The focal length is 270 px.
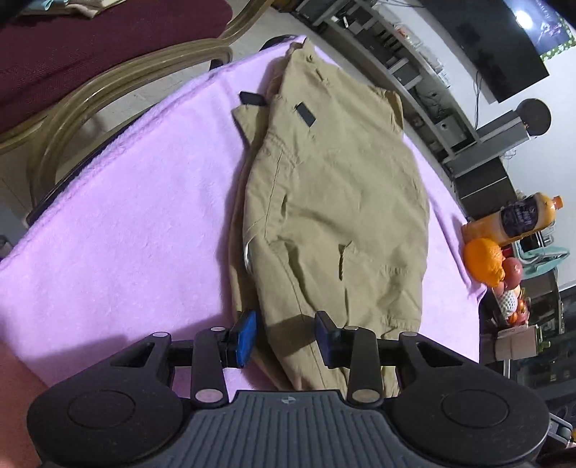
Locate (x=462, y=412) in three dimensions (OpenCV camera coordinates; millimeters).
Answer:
(42, 39, 47)

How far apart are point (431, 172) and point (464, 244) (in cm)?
18.3

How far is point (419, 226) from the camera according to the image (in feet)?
0.997

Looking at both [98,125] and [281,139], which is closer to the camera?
[281,139]

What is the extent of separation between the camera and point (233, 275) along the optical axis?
0.172 m

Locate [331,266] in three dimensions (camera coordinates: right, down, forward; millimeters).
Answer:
(34, 9, 211)

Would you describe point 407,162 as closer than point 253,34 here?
Yes

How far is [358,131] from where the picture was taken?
321 millimetres

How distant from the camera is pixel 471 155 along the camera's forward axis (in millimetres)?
1837

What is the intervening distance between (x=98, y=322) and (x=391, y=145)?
0.393 m

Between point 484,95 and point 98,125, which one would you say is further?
point 484,95

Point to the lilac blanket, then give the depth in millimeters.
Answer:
(144,216), 149 millimeters

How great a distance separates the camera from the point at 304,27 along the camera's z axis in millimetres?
1487

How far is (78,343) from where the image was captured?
4.04 inches

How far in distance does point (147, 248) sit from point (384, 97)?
0.487m

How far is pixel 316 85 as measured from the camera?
11.75 inches

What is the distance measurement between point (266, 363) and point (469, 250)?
1.700 ft

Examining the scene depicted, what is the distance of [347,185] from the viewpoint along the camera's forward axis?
0.841ft
